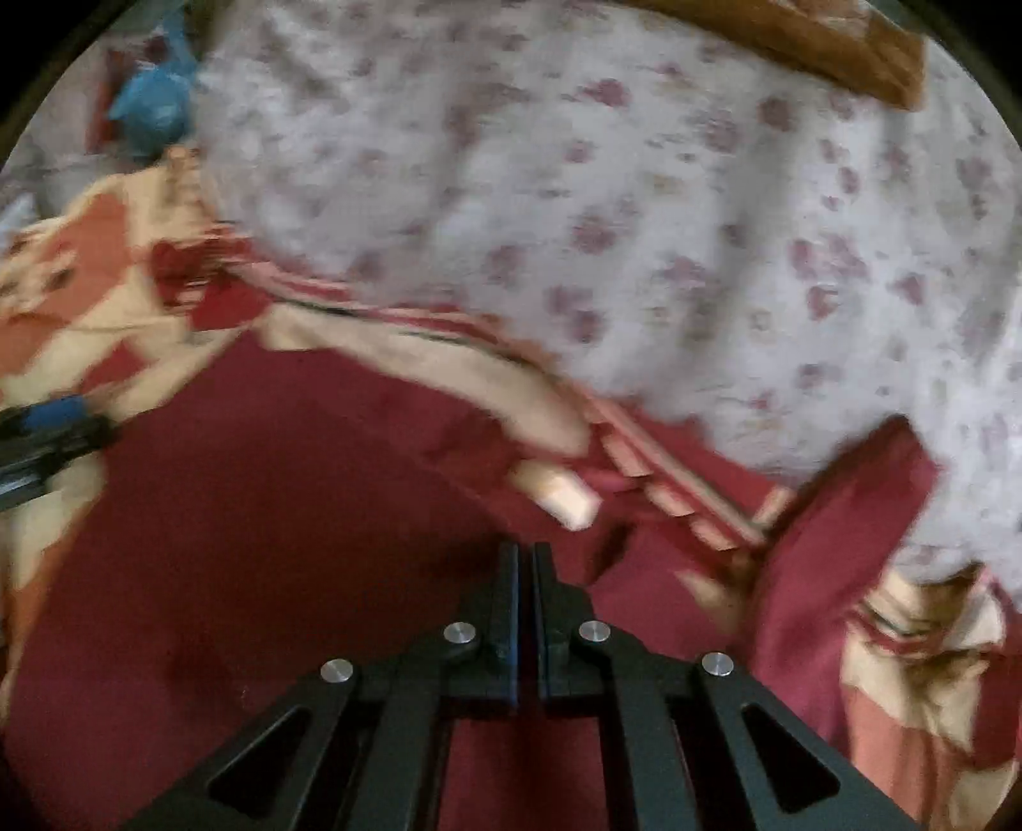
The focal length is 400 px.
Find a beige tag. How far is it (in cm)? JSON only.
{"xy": [555, 489], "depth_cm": 19.8}
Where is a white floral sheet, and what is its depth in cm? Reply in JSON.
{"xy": [739, 243], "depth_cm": 17.6}
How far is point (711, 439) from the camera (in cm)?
21.4
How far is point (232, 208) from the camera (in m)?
0.282
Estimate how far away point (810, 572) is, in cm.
18.5
